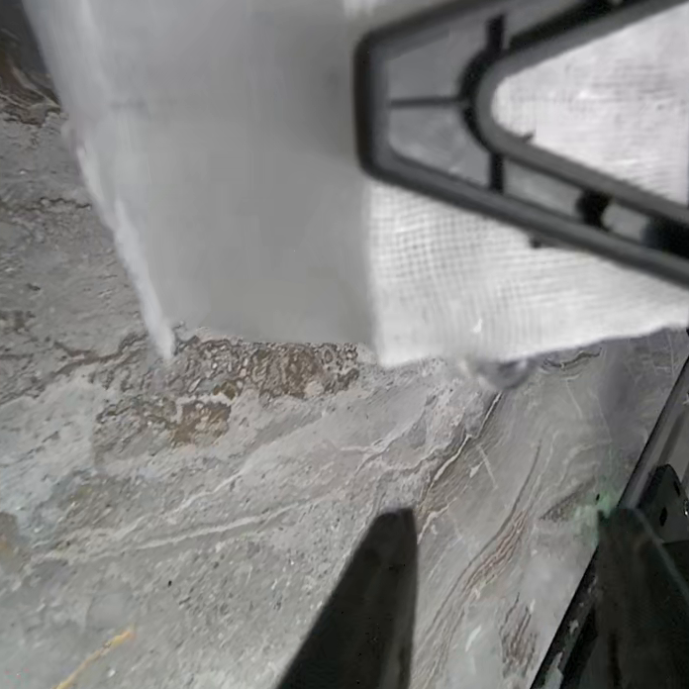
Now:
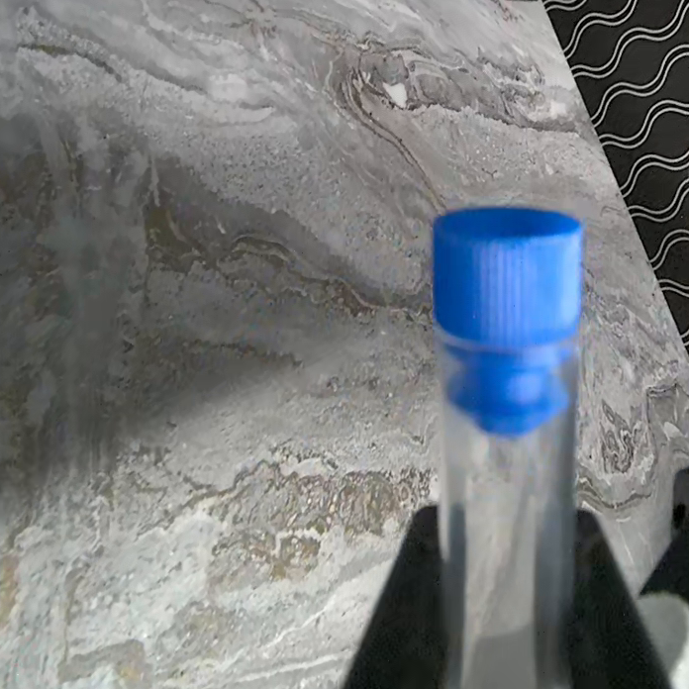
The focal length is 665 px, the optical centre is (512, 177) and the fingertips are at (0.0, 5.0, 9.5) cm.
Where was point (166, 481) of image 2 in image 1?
[32, 347]
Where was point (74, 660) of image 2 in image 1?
out of view
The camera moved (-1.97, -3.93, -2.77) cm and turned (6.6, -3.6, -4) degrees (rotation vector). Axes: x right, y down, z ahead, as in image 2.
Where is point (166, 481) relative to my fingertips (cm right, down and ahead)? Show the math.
Same point in image 1: (32, 347)
Lens distortion: small
Without the rotation = (32, 347) rotated by (-6.6, 3.6, 4) degrees = (65, 389)
Disparity in x = 65 − 166 = -101 px
Pixels from centre = 65 − 512 = -447 px
Depth = (focal length × move right − pixels from centre × move ahead) ÷ disparity = (665 × (-1.97) − (-447) × (-2.77)) ÷ (-101) = (-1310.05 − 1238.19) ÷ (-101) = -2548.24 ÷ (-101) = 25.2 cm
Right of the camera ≈ -13.1 cm
Down from the camera ≈ 10.8 cm
From the fingertips = (right, down, depth) − fingertips = (-13.1, 10.8, 25.2) − (0.0, 5.0, 9.5) = (-13.1, 5.8, 15.7) cm
Would closing now pinch that exact spot? no
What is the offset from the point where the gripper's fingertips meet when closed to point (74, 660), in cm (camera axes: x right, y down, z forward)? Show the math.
Same point in image 1: out of view, so can't triangulate
Depth ≈ 21.1 cm
Right of the camera ≈ -13.9 cm
Down from the camera ≈ 14.4 cm
From the fingertips = (right, down, depth) − fingertips = (-13.9, 14.4, 21.1) − (0.0, 5.0, 9.5) = (-13.9, 9.4, 11.6) cm
Would closing now pinch that exact spot? no
